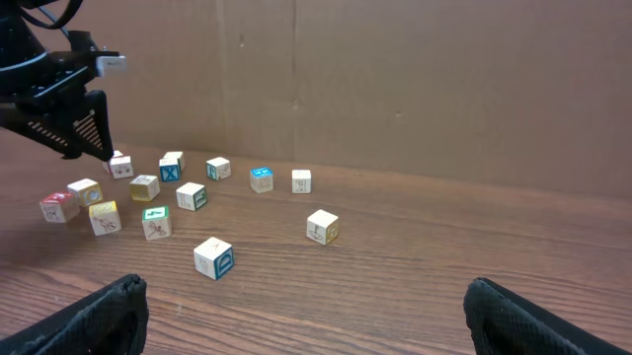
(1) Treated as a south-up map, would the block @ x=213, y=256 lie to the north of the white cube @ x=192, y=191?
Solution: yes
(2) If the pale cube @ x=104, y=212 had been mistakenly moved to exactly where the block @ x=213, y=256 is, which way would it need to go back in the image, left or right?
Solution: left
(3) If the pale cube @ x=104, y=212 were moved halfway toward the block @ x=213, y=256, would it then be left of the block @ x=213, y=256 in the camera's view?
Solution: yes
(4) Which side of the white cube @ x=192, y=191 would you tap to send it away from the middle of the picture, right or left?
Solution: right
